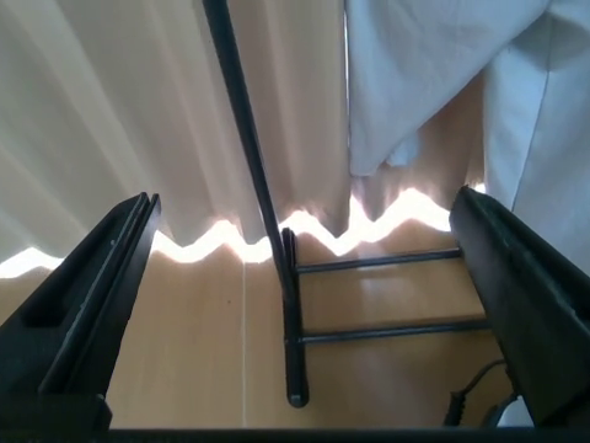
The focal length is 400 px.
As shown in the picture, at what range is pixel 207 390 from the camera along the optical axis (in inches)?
30.13

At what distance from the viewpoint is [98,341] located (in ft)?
0.423

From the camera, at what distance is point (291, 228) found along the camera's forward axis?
0.946 m

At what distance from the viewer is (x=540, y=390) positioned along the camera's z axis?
13.8cm

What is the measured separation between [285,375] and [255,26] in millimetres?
607

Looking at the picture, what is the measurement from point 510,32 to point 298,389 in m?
0.625

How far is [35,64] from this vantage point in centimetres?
56.9

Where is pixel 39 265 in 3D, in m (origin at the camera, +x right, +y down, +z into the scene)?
(-0.650, 0.111, 0.980)

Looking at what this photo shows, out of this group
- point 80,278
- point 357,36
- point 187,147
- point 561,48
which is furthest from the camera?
point 187,147

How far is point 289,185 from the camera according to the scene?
82.0 centimetres

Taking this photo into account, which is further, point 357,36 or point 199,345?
point 199,345

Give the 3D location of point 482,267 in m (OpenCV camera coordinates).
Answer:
(0.083, 0.020, 0.182)

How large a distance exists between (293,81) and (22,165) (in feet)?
1.707

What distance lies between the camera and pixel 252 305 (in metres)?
0.861

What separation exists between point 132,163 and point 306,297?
0.447 meters

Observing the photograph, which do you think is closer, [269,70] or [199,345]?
[269,70]

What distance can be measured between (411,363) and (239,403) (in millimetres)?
331

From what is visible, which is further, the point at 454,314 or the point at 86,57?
the point at 454,314

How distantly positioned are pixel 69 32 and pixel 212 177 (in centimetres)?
33.5

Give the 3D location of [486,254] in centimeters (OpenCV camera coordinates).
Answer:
(8.3, 1.4, 17.9)

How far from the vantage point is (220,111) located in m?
0.659

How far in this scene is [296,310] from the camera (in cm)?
82.2

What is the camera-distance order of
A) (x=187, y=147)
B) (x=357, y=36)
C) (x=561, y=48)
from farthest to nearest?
(x=187, y=147) > (x=357, y=36) > (x=561, y=48)
